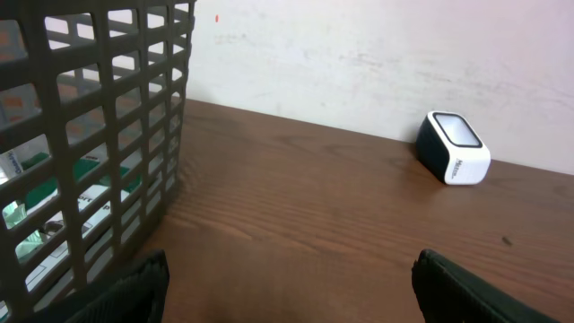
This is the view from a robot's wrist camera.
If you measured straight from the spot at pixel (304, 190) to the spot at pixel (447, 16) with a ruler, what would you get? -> 0.381 m
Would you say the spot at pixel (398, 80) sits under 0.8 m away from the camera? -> Yes
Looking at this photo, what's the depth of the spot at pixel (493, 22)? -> 0.483 m
